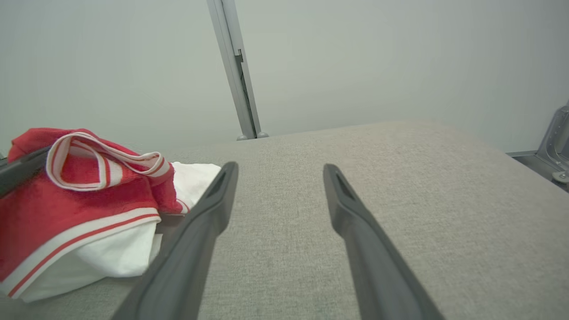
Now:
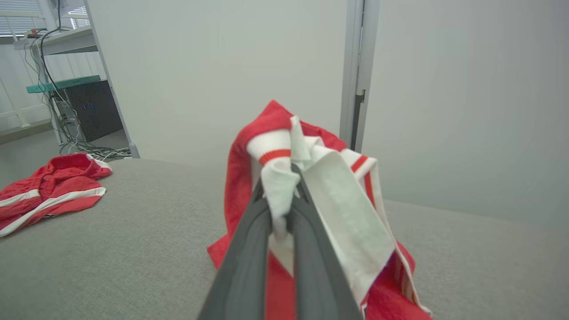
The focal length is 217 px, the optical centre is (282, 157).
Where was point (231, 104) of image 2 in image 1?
[115, 93]
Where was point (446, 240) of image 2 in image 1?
[308, 146]
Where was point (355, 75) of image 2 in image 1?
[228, 37]
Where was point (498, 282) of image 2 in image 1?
[338, 159]
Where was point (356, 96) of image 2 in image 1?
[235, 56]
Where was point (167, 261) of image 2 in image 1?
hidden
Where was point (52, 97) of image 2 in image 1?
out of view
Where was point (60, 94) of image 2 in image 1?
out of view
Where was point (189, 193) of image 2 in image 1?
hidden
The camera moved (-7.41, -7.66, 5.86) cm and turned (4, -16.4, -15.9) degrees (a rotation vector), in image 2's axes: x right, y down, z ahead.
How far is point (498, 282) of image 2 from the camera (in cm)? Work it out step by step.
Same point in image 1: (338, 159)
Lens distortion: too large to triangulate
Depth: about 21.6 cm
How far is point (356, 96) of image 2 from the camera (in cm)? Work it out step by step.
Same point in image 1: (235, 56)
Lens distortion: small
Without the rotation = (235, 56) rotated by (-4, 16.4, 15.9) degrees = (324, 74)
Parallax in x = 324 - 356 = -32 px
Pixels from centre = 324 - 282 = 42 px
Depth = (focal length * move right - pixels from centre * move ahead) / parallax = (217 * (-7.41) - 42 * 5.86) / (-32) = (-1607.97 - 246.12) / (-32) = -1854.09 / (-32) = 57.9 cm
